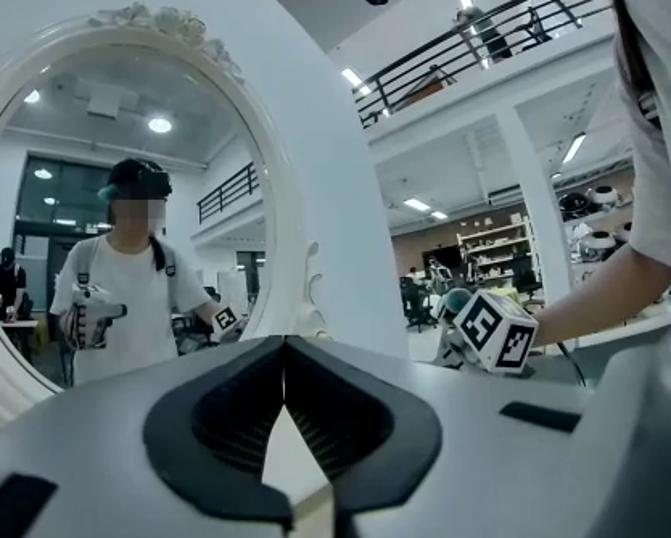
Has pixel <248, 31> got more than 0.3 m of space between it and the camera?
Yes.
Order pixel <375, 39> and pixel <287, 116> by distance to the camera: which is closest?
Pixel <287, 116>.
Pixel <341, 52> is how far from pixel <287, 116>?
4.61 m.
Depth-wise, pixel <158, 414> or pixel <415, 140>: which comes first?
Pixel <158, 414>.
Checking: how far is pixel <158, 414> from pixel <248, 31>?
0.76 m.
Give me the range from the camera to pixel <403, 240>.
6.40 m.
distance from camera to pixel <341, 52>?
3.41 m.
